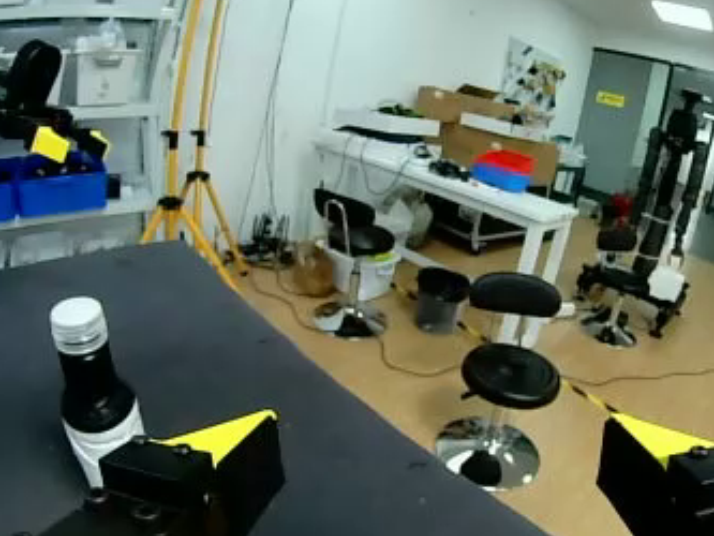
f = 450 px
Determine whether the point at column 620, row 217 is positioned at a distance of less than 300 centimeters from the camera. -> No.
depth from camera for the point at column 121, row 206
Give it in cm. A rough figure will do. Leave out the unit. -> 178
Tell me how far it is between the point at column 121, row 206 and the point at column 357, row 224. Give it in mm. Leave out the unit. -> 1051
